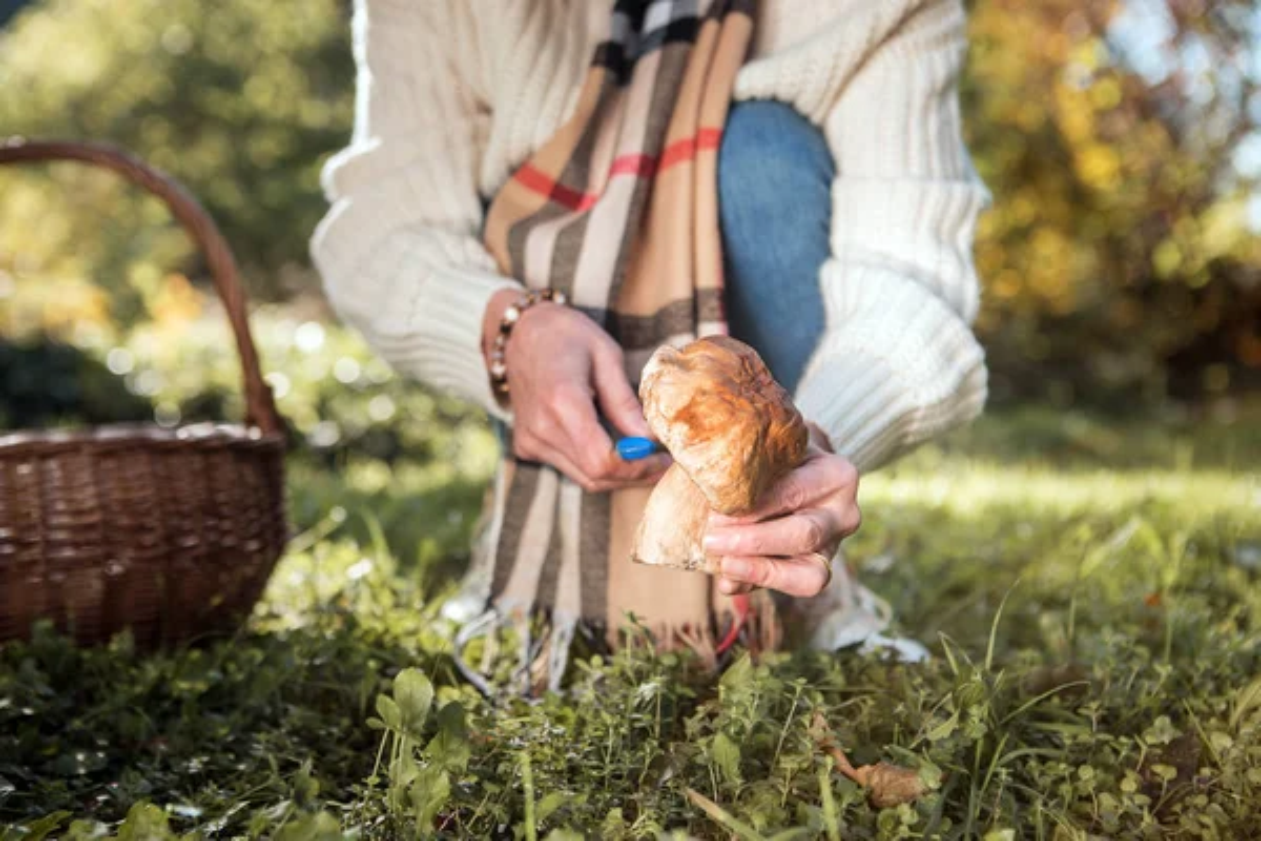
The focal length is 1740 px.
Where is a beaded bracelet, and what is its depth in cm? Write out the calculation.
Position in the image: (507, 333)
Endpoints: (490, 385), (539, 291)
Apparent span = √((539 - 490)² + (385 - 291)²) = 106 px
Physical span ≈ 6.9 cm
Distance from the camera = focal length · physical span / apparent span = 1740 · 6.9 / 106 = 113.3 cm
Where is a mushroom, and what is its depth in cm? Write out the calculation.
Position in the image: (711, 444)
Endpoints: (677, 566), (738, 341)
Apparent span = √((738 - 677)² + (566 - 341)²) = 233 px
Physical span ≈ 12.0 cm
Distance from the camera = focal length · physical span / apparent span = 1740 · 12.0 / 233 = 89.6 cm
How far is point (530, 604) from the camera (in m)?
1.17
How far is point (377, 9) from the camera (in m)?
1.26
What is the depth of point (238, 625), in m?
1.25
